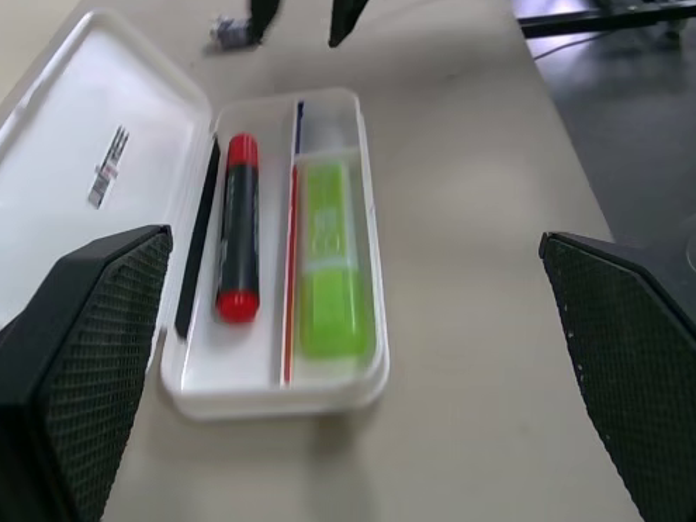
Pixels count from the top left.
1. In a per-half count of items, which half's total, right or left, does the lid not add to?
right
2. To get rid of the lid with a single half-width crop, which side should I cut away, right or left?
left
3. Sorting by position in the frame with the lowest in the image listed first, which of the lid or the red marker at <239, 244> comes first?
the red marker
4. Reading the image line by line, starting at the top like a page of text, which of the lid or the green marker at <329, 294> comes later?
the green marker
